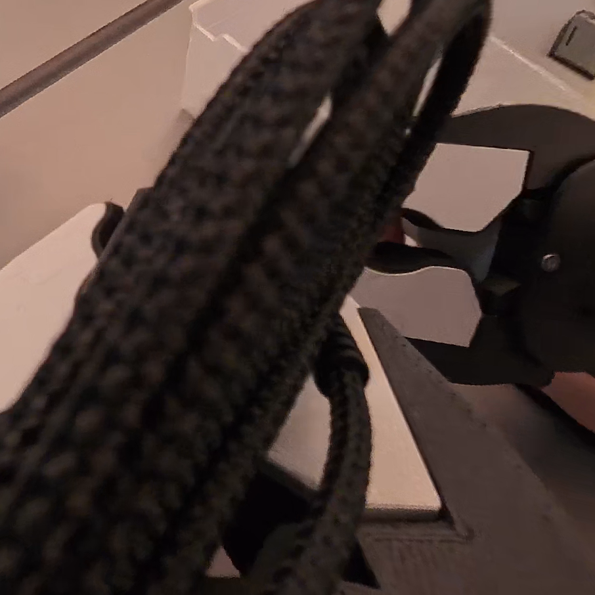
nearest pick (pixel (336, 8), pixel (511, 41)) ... Pixel (336, 8)
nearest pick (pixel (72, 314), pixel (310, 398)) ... Pixel (72, 314)
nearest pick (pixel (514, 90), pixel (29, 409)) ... Pixel (29, 409)
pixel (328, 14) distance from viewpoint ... 2.2 inches
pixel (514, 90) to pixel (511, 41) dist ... 11.3 inches
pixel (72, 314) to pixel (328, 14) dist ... 1.6 inches
